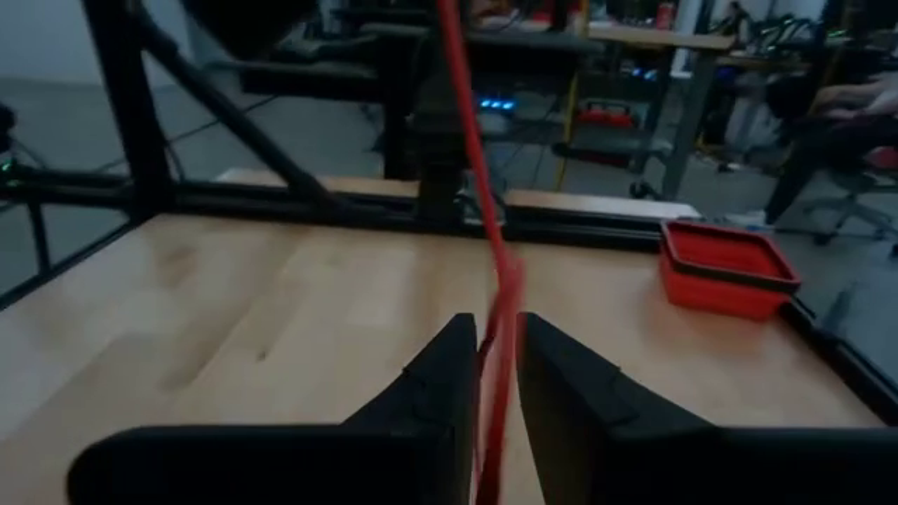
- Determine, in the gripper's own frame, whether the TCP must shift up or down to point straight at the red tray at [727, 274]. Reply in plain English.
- It's down.
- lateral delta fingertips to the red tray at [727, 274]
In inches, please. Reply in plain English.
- Probably 9.6 inches right.
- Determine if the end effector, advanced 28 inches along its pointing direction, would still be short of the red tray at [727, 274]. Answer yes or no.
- No
